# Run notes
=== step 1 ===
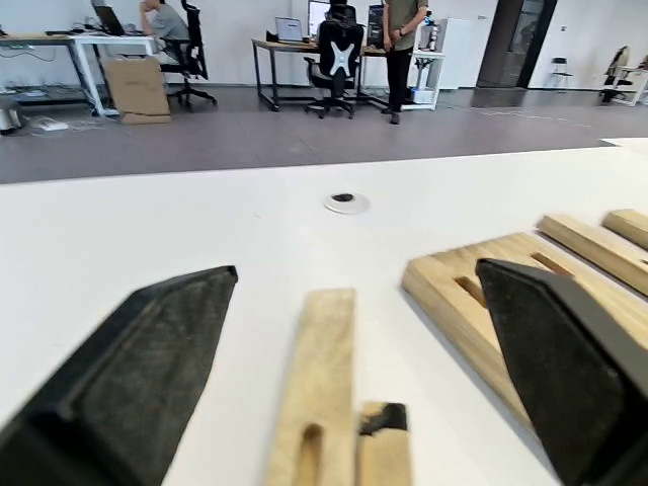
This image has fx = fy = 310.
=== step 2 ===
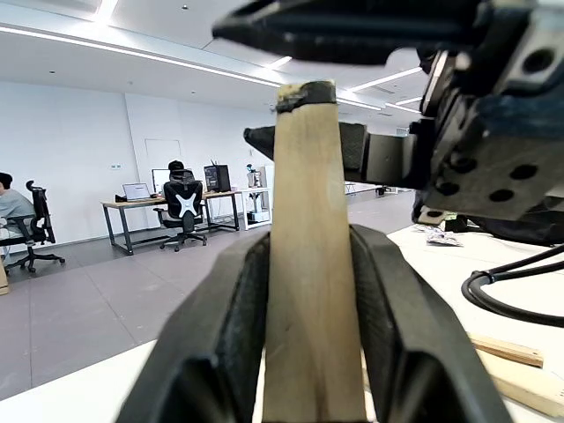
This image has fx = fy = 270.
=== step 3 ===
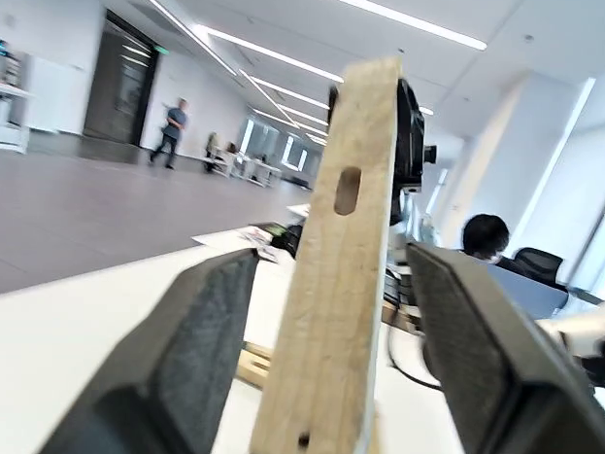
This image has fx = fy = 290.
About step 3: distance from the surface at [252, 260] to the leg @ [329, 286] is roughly 2.9cm
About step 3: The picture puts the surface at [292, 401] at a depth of 8.4cm.
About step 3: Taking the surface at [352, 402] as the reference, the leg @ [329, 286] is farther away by 2.2cm.
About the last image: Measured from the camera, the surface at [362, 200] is 11.7cm away.
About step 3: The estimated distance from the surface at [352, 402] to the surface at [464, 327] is 4.0cm.
